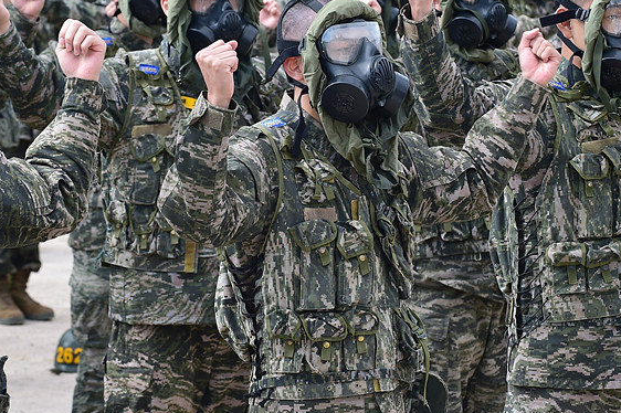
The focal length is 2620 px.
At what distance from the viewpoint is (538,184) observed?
1065cm

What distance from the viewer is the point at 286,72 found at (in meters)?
9.51

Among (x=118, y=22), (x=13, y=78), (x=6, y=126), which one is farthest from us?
(x=6, y=126)

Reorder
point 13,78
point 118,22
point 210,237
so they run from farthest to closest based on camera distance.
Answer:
1. point 118,22
2. point 13,78
3. point 210,237

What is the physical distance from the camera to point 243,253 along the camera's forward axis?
30.2ft

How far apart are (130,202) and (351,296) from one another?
3020mm

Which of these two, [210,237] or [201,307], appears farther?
[201,307]

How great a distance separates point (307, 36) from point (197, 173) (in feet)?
3.19

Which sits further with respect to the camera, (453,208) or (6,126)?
(6,126)

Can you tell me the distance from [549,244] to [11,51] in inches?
90.9

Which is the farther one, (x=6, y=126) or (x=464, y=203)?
(x=6, y=126)

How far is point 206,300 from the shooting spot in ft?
37.7

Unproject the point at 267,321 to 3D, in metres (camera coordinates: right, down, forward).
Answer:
(-0.15, 0.40, 8.97)

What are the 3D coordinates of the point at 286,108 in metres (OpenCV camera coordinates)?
(-0.09, -0.36, 9.59)

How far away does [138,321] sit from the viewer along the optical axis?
11.6 m

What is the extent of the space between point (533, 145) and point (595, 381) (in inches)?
38.4

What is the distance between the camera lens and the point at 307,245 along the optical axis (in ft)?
29.2

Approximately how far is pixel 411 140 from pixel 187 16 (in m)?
2.33

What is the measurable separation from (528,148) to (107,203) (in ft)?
8.25

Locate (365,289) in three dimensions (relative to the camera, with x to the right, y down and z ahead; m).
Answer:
(0.19, 0.29, 9.00)

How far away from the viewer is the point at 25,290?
847 inches

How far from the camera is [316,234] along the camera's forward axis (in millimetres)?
8896

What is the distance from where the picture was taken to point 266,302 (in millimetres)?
9012
